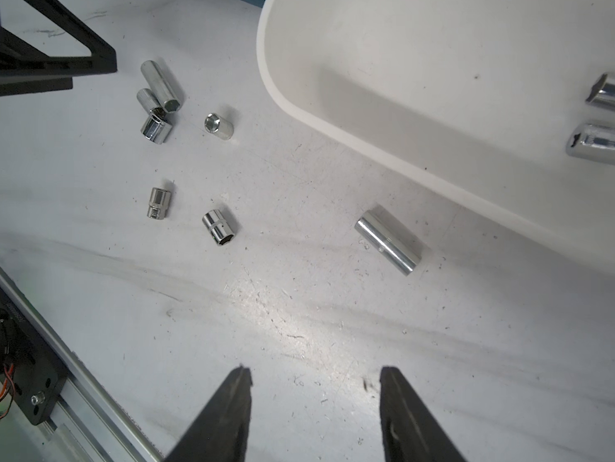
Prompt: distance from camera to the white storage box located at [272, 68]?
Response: 16.8 cm.

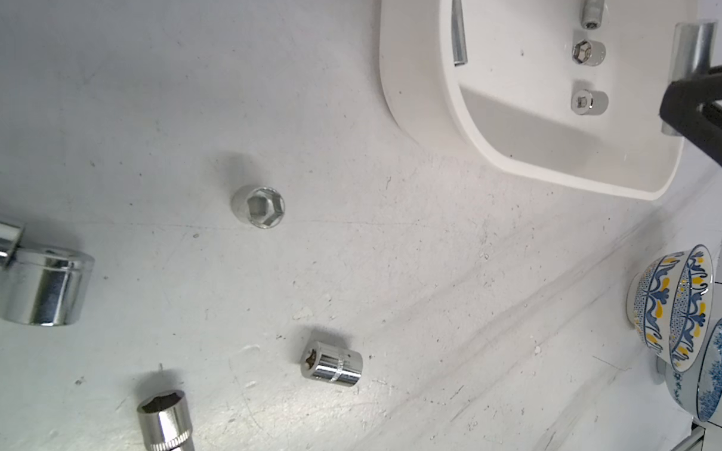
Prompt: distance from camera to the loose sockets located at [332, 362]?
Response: 19.6 cm.

